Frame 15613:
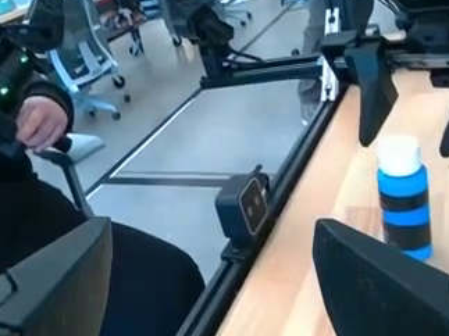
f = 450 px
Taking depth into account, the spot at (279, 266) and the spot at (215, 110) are 2848 millimeters apart.
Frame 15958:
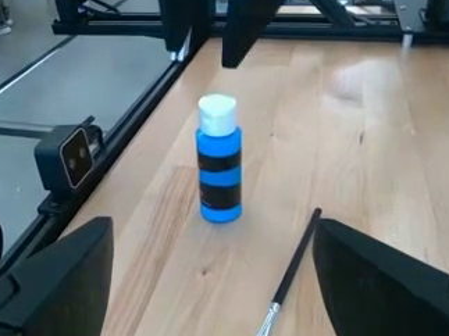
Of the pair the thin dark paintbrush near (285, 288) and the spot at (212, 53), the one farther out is the spot at (212, 53).
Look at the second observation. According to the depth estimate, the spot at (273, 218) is 370 millimeters from the camera.
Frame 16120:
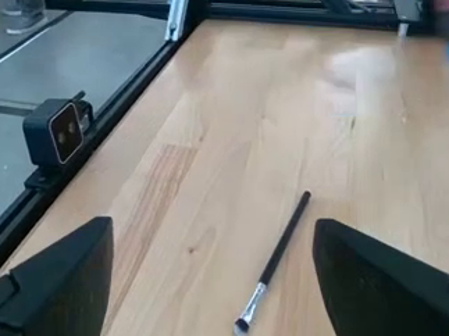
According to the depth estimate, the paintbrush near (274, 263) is 309 millimeters from the camera.
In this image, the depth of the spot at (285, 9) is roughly 711 millimeters.
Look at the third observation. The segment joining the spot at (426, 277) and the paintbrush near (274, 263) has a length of 235 millimeters.
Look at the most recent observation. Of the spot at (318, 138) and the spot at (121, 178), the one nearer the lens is the spot at (121, 178).
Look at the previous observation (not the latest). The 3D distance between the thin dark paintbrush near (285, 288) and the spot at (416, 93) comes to 345 millimeters.
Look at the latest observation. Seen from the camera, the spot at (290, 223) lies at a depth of 342 millimeters.
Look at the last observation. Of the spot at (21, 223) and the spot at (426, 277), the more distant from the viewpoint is the spot at (21, 223).
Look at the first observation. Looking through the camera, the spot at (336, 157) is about 541 millimeters away.
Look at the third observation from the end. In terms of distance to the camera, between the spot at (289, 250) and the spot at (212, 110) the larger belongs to the spot at (212, 110).
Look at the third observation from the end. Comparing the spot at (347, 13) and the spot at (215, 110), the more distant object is the spot at (215, 110).
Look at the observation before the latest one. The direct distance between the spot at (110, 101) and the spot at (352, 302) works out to 2478 millimeters.
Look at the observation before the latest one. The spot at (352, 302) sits 91 millimeters from the camera.
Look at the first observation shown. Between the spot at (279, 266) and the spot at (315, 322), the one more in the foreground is the spot at (315, 322).
